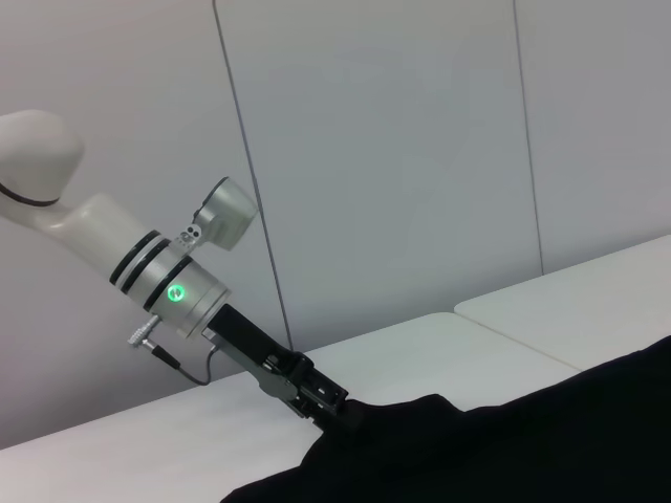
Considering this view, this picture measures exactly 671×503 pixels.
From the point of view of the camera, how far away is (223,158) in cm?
78.9

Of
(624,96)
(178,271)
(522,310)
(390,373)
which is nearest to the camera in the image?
(178,271)

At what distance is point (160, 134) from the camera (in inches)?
30.05

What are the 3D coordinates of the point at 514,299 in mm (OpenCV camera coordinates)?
(227, 60, 839)

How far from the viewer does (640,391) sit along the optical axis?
55.6 cm

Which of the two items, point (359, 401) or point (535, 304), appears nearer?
point (359, 401)

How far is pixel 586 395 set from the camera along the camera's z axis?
22.18 inches

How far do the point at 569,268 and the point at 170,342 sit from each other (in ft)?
1.83

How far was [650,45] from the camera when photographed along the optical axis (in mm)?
911

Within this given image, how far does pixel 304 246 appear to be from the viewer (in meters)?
0.84

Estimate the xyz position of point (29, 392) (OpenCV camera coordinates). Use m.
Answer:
(-0.371, 0.165, 0.765)

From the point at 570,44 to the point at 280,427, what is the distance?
64.7 centimetres

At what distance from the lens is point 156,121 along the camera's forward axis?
0.76 meters

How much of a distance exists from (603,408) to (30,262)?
624 millimetres

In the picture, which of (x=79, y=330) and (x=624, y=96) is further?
(x=624, y=96)

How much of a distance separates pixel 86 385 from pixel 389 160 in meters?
0.48

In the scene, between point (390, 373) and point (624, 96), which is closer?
point (390, 373)

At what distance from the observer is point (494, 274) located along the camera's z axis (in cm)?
92.9

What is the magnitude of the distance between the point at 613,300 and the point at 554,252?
18.8 cm

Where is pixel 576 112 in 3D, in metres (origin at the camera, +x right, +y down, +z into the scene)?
(0.332, -0.200, 0.908)

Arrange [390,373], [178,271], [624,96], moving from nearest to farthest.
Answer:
[178,271], [390,373], [624,96]

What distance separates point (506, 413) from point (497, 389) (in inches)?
2.56

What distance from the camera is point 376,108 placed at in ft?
2.73
